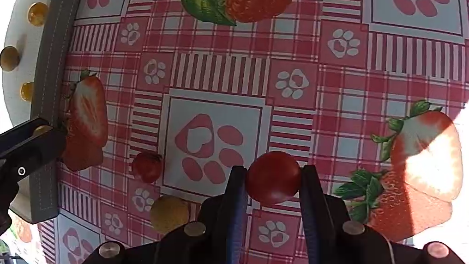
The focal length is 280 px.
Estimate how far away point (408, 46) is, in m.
0.16
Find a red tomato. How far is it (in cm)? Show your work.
Position in the image: (274, 174)
Edges: (273, 151), (273, 204)
Size in pixels = 204 − 151 = 53 px
Actual size ≈ 2.2 cm
Depth = focal length × actual size / size in pixels = 280 × 2.2 / 53 = 11.6 cm
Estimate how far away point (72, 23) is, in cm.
21.0
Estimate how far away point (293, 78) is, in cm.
17.1
